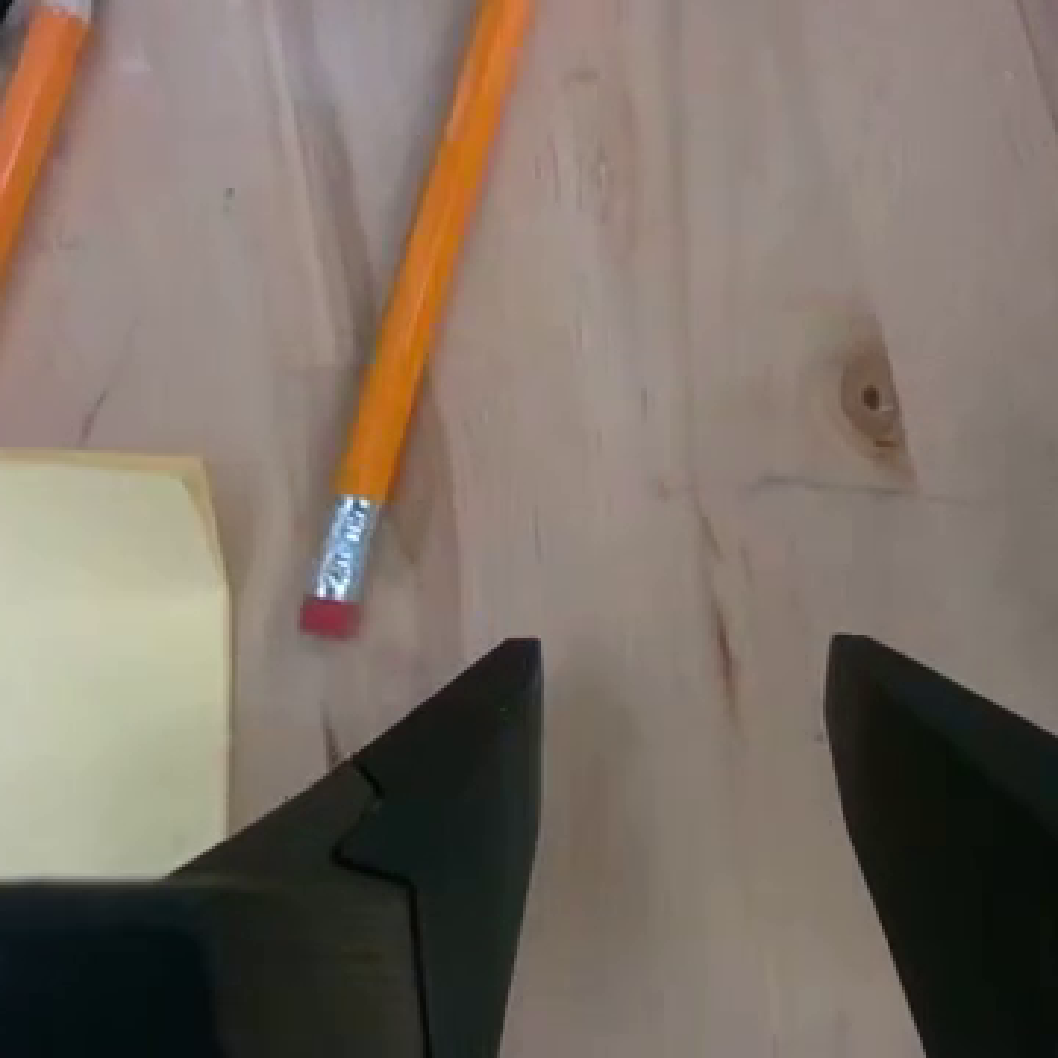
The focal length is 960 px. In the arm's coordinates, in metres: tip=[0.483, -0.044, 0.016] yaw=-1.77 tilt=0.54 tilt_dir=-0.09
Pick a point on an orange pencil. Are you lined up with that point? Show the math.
Orange pencil: at (418, 295)
Spot straight below the gripper: (702, 692)
Gap right in the image ≈ -0.039 m
Gap up in the image ≈ 0.056 m
Image right, in the arm's axes = (cos(yaw), sin(yaw)) = (cos(-1.77), sin(-1.77)) = (-0.198, -0.980)
Image up, in the arm's axes = (-sin(yaw), cos(yaw)) = (0.980, -0.198)
Move = gap right × image right + gap up × image up = -0.039 × (-0.198, -0.980) + 0.056 × (0.980, -0.198) = (0.063, 0.027) m
New position = tip + move = (0.483, -0.044) + (0.063, 0.027) = (0.546, -0.017) m
Distance to move = √(0.063² + 0.027²) = 0.069 m
Lined up (within 0.02 m)? 0.069 ≥ 0.02, so no
